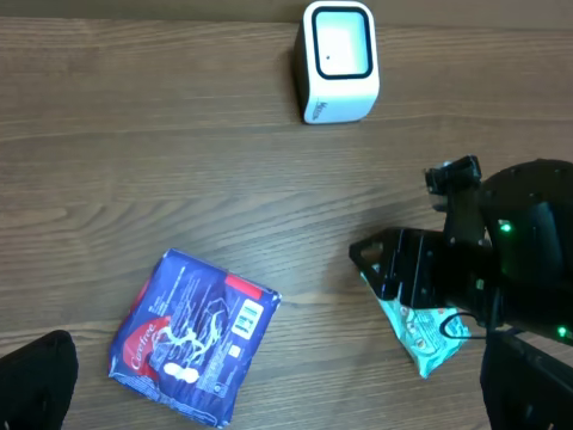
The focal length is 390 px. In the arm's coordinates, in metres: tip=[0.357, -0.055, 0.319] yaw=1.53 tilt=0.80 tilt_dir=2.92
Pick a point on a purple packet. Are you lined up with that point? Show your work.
Purple packet: at (192, 329)
Where the gripper would land, going straight down: (213, 349)
Offset right in the picture ≈ -0.020 m
Offset up in the picture ≈ 0.016 m
Picture right, in the arm's axes = (cos(yaw), sin(yaw)) = (cos(1.53), sin(1.53)) = (0.041, 0.999)
Picture up, in the arm's axes = (-sin(yaw), cos(yaw)) = (-0.999, 0.041)
Move = offset right × picture right + offset up × picture up = -0.020 × (0.041, 0.999) + 0.016 × (-0.999, 0.041) = (-0.017, -0.019) m
Goal = tip + move = (0.357, -0.055) + (-0.017, -0.019) = (0.340, -0.074) m
Length of the move = √((-0.017)² + (-0.019)²) = 0.025 m
Lined up (within 0.02 m)? 0.025 ≥ 0.02, so no
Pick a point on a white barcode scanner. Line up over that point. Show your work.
White barcode scanner: at (336, 43)
Where the gripper would land, going straight down: (213, 349)
Offset right in the picture ≈ 0.118 m
Offset up in the picture ≈ 0.337 m
Picture right, in the arm's axes = (cos(yaw), sin(yaw)) = (cos(1.53), sin(1.53)) = (0.041, 0.999)
Picture up, in the arm's axes = (-sin(yaw), cos(yaw)) = (-0.999, 0.041)
Move = offset right × picture right + offset up × picture up = 0.118 × (0.041, 0.999) + 0.337 × (-0.999, 0.041) = (-0.332, 0.132) m
Goal = tip + move = (0.357, -0.055) + (-0.332, 0.132) = (0.025, 0.077) m
Length of the move = √((-0.332)² + 0.132²) = 0.357 m
Lined up before the move (within 0.02 m)? 0.357 ≥ 0.02, so no
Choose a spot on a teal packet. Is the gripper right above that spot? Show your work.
Teal packet: at (416, 323)
Where the gripper would land, going straight down: (213, 349)
Offset right in the picture ≈ 0.215 m
Offset up in the picture ≈ 0.029 m
Picture right, in the arm's axes = (cos(yaw), sin(yaw)) = (cos(1.53), sin(1.53)) = (0.041, 0.999)
Picture up, in the arm's axes = (-sin(yaw), cos(yaw)) = (-0.999, 0.041)
Move = offset right × picture right + offset up × picture up = 0.215 × (0.041, 0.999) + 0.029 × (-0.999, 0.041) = (-0.020, 0.216) m
Goal = tip + move = (0.357, -0.055) + (-0.020, 0.216) = (0.337, 0.161) m
Length of the move = √((-0.020)² + 0.216²) = 0.217 m
Lined up (within 0.02 m)? 0.217 ≥ 0.02, so no
